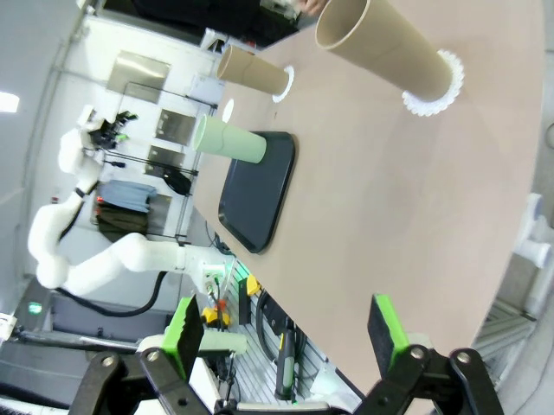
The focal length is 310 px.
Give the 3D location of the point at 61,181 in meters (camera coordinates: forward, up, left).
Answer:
(3.600, 0.495, 3.007)

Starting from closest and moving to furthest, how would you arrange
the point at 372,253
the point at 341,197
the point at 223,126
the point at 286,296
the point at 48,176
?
the point at 372,253 → the point at 341,197 → the point at 286,296 → the point at 223,126 → the point at 48,176

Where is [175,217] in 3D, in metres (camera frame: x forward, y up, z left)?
(4.504, -0.010, 1.543)

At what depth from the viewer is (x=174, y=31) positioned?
12.451 feet

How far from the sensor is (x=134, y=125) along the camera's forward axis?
12.778ft

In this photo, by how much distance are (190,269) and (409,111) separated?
953 mm

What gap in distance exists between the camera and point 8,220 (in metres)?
2.682

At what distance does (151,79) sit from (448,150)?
173.55 inches

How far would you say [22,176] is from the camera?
292.7cm

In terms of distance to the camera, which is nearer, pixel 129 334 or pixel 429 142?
pixel 429 142

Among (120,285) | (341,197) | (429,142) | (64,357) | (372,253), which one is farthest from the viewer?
(120,285)

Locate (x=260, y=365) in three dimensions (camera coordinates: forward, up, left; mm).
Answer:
(846, -435, 52)

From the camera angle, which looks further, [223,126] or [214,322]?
[214,322]

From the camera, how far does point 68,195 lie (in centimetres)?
370.0

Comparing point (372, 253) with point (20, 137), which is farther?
point (20, 137)

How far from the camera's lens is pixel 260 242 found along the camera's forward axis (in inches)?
25.49

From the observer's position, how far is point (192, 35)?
12.933ft

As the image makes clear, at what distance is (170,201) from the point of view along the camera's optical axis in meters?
4.407

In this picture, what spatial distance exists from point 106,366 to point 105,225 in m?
4.449

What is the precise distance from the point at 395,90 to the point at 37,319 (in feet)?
15.664

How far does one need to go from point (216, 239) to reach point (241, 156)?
0.575 m

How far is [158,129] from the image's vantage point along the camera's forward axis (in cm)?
405.3

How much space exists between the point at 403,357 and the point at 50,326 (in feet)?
17.708
